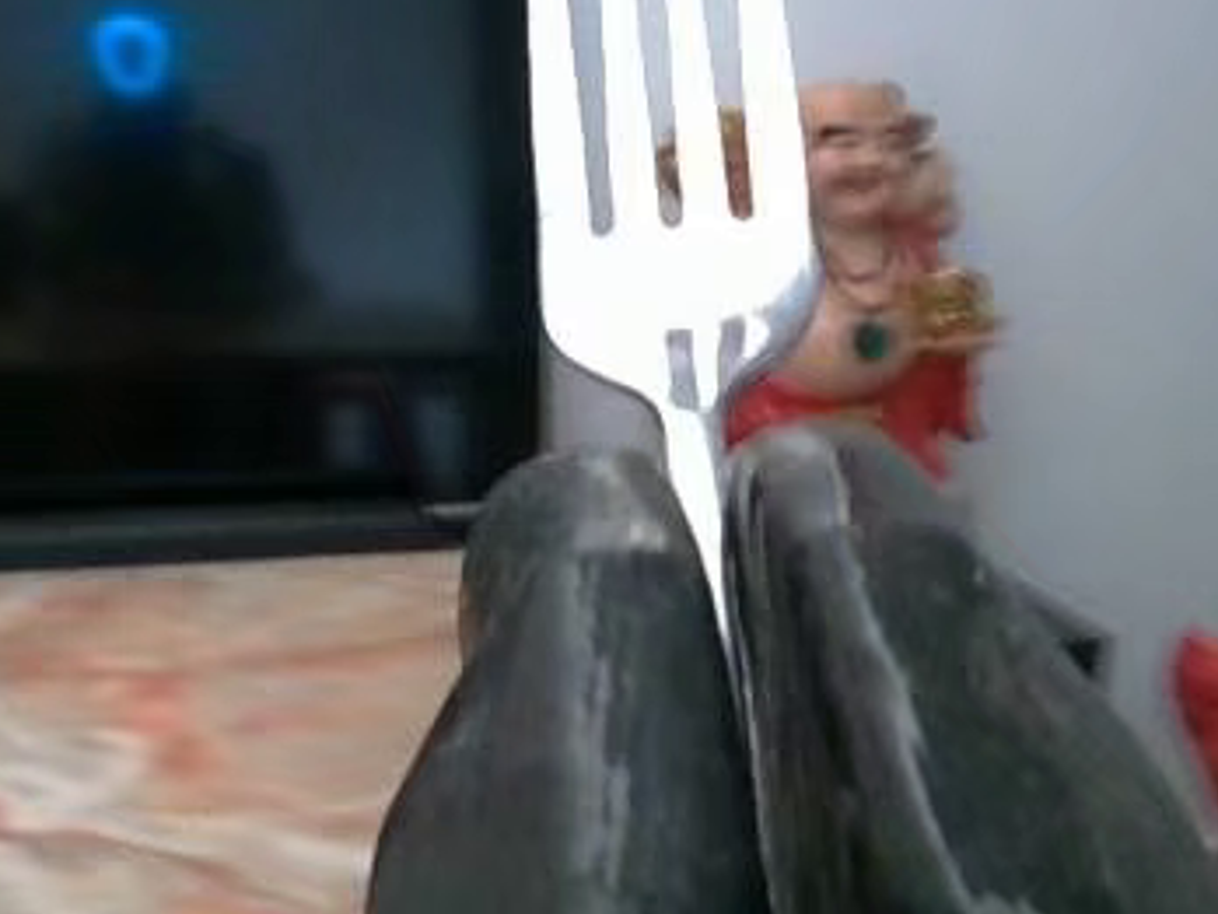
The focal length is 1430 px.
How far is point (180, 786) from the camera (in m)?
0.576
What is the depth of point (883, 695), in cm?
6.7
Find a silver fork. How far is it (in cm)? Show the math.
Location: (680, 313)
Opposite edges: (541, 245), (811, 232)
Size in the image = sqrt((811 - 541)^2 + (245 - 232)^2) = 270 px
Actual size: about 2.2 cm
Depth = focal length * actual size / size in the image = 1430 * 2.2 / 270 = 11.7 cm
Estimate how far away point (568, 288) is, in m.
0.115
